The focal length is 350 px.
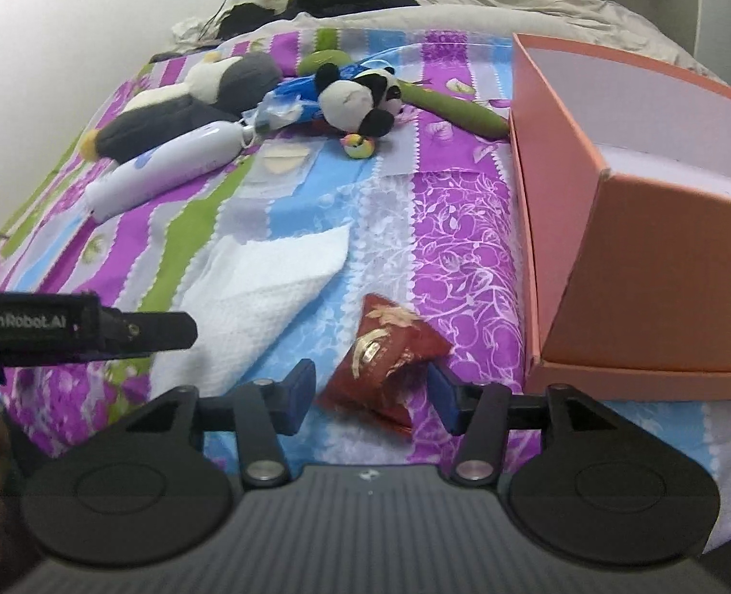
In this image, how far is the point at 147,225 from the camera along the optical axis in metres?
0.300

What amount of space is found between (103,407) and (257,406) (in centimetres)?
21.2

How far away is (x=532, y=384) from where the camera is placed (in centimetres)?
14.9

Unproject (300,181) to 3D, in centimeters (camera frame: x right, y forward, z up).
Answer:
(-6.2, 32.3, 10.9)

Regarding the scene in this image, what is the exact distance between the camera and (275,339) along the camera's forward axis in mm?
205

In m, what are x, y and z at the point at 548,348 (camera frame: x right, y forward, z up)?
(0.075, 0.132, -0.022)

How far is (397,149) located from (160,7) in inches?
75.52

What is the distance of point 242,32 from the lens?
1.349 m

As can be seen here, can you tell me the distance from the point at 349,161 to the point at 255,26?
66.00 inches

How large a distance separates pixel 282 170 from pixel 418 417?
0.913ft

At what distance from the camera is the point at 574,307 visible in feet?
0.368

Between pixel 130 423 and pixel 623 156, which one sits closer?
pixel 130 423

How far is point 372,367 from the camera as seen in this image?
5.24 inches

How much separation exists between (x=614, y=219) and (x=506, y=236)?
0.142 meters

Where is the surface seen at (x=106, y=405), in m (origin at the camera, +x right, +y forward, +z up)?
(-0.189, 0.202, -0.082)

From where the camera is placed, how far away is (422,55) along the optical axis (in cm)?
51.4

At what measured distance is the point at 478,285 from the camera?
0.640 feet

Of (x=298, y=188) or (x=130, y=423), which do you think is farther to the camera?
(x=298, y=188)

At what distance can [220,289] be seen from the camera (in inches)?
9.40

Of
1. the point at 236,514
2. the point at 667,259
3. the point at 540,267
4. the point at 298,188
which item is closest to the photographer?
the point at 236,514

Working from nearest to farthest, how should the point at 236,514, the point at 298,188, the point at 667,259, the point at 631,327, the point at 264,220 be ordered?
the point at 236,514, the point at 667,259, the point at 631,327, the point at 264,220, the point at 298,188

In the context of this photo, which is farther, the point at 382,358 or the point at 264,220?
the point at 264,220

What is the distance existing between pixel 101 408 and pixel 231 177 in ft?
0.923
